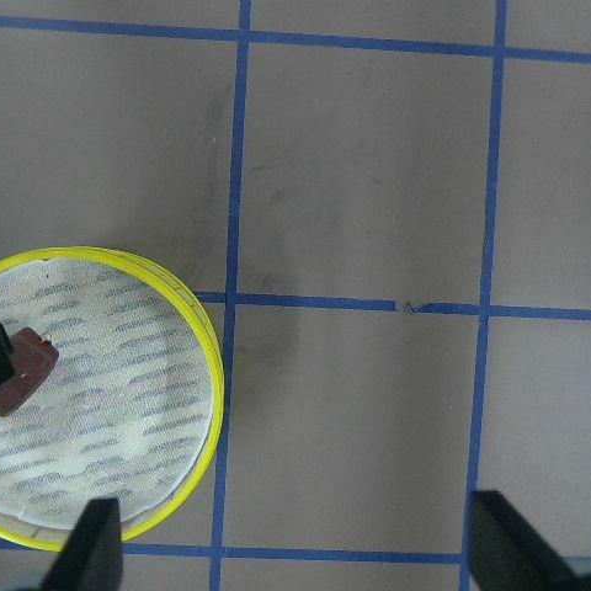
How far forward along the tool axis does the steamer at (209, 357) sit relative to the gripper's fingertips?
25.3cm
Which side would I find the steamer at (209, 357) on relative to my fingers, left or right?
Left
